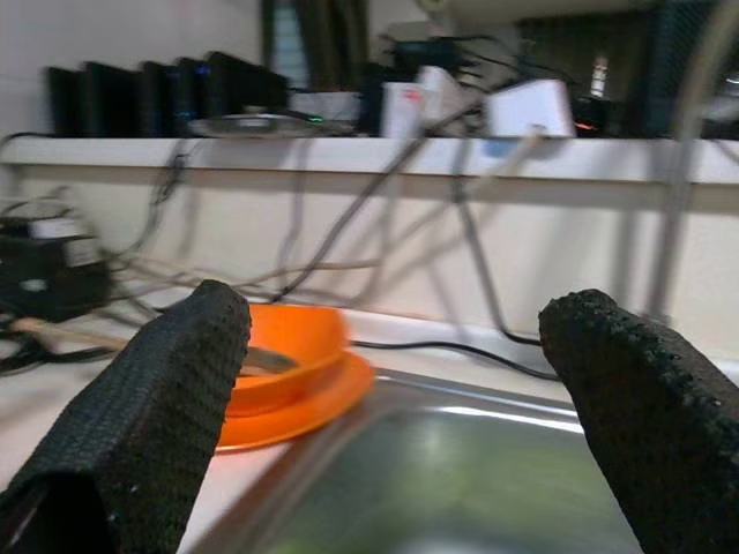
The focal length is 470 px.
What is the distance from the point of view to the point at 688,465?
0.204 feet

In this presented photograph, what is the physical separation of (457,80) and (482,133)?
82 mm

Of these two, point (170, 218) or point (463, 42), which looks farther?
point (170, 218)

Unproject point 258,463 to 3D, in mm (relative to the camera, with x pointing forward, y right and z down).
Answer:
(336, -82, 139)

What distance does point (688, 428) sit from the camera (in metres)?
0.062

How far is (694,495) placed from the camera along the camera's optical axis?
0.061 metres

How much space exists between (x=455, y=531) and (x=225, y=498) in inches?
8.75

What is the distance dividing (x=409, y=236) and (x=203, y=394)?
0.445 meters

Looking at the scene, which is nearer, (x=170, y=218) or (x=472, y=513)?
(x=472, y=513)

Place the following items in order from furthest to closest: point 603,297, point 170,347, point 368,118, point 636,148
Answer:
point 368,118, point 636,148, point 603,297, point 170,347

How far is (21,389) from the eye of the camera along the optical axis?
44.2 cm

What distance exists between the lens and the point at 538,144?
42.1cm

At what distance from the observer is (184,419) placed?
2.71 inches

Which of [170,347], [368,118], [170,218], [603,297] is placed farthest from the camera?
[170,218]

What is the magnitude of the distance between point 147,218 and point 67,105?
25.8 centimetres

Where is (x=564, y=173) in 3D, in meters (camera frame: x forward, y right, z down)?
(0.422, 0.178, -0.091)

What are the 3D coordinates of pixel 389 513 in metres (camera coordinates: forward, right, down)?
(0.402, 0.017, 0.211)

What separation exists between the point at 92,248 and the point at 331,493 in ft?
1.654

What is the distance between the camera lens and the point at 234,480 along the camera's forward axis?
317mm

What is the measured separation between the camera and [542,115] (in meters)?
0.397

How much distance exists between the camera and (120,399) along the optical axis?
61 mm

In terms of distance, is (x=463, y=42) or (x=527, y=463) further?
(x=463, y=42)

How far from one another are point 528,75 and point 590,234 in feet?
0.531
